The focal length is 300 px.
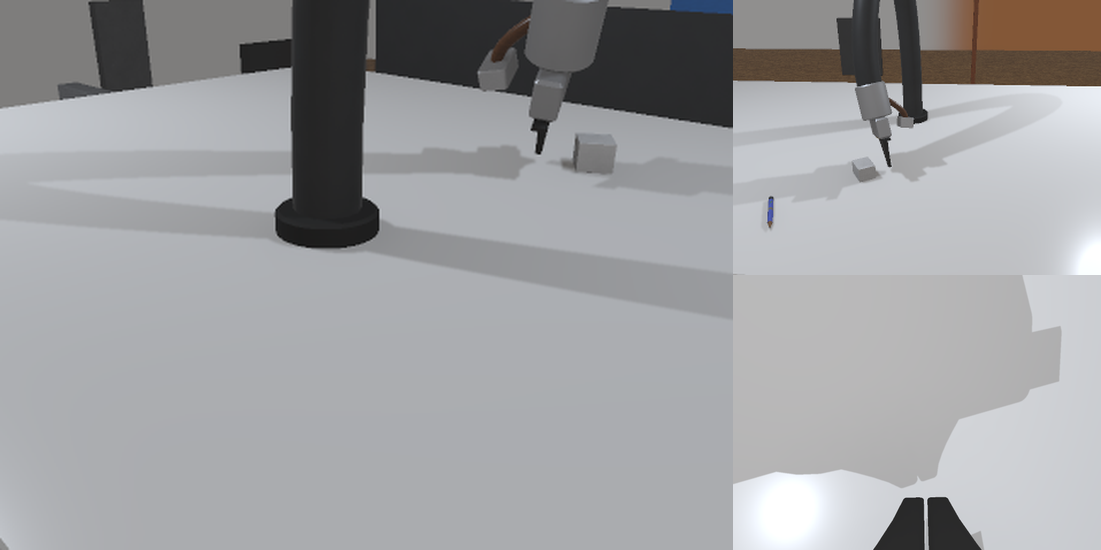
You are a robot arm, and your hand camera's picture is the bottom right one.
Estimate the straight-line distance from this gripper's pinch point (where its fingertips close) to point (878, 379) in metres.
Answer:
0.042

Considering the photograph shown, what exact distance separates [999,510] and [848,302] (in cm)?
9.3

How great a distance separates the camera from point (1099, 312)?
0.116 metres

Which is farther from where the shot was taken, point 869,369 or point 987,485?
point 987,485

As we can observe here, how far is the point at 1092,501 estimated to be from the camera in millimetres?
133

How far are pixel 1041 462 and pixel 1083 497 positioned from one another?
0.102ft

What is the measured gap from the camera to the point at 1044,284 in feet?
0.348

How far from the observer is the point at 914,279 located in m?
0.091

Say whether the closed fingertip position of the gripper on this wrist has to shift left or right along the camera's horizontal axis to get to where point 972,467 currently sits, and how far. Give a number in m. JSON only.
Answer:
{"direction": "right", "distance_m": 0.018}

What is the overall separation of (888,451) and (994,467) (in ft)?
0.139

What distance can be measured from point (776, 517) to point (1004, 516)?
0.083 m

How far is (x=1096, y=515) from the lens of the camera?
135 millimetres

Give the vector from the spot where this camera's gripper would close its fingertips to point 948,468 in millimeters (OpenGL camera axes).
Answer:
(9, 9, -14)

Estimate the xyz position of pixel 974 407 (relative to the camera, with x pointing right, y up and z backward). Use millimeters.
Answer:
(20, 2, -105)

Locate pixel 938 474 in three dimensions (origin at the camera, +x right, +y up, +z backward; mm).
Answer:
(8, -22, -105)

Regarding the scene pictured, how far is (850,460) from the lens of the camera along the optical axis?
0.094 meters

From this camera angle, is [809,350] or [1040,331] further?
[1040,331]

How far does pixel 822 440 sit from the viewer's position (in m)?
0.090

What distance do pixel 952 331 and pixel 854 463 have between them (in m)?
0.054

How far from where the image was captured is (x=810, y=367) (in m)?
0.086

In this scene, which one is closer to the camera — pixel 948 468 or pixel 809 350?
pixel 809 350

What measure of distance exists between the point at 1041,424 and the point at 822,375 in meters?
0.083

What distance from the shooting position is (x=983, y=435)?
0.109 meters

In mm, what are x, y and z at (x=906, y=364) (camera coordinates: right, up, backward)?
(-3, 15, -95)
